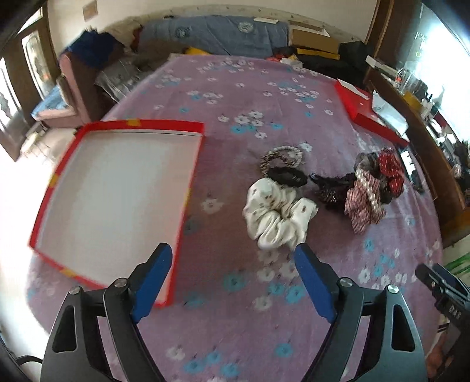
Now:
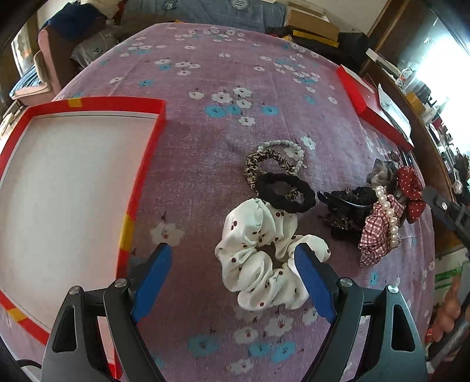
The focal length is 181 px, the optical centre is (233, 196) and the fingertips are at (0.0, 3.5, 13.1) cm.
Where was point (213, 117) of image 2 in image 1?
[237, 134]
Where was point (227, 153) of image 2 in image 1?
[248, 157]
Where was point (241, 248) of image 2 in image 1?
[258, 207]
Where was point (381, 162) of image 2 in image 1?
[364, 154]
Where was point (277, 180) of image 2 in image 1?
[282, 172]
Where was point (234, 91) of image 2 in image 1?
[249, 115]
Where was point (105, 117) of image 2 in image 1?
[159, 134]
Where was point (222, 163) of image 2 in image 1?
[245, 162]
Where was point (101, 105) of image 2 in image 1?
[155, 125]
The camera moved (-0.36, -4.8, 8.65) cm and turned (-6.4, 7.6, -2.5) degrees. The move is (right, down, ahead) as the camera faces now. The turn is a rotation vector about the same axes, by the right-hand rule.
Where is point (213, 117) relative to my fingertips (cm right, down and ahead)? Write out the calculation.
Same point in image 1: (237, 134)
Lens distortion: small
With the camera's turn undone = (237, 134) rotated by (6.4, -7.6, 2.5) degrees = (216, 110)
Disparity in y = 110 - 117 = -7 px, too small to triangulate
Depth ~ 20.1 cm
Right of the camera ~ -2.4 cm
Down from the camera ~ -9.4 cm
Offset = (right, down, depth) - fingertips = (-2.4, -9.4, 20.1) - (0.0, 3.5, 13.1) = (-2.4, -12.9, 7.0) cm
Between the fingers? no
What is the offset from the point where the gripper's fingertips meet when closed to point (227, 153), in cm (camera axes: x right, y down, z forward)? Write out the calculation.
Same point in image 1: (248, 157)
Lens distortion: too large to triangulate
Depth ~ 18.5 cm
Right of the camera = (x - centre x) * depth / focal length = (227 - 233) * 18.5 / 181 = -0.6 cm
Down from the camera = (y - centre y) * depth / focal length = (153 - 196) * 18.5 / 181 = -4.4 cm
Offset = (right, down, depth) - fingertips = (-0.6, -4.4, 18.5) - (0.0, 3.5, 13.1) = (-0.6, -7.9, 5.4) cm
Between the fingers? no
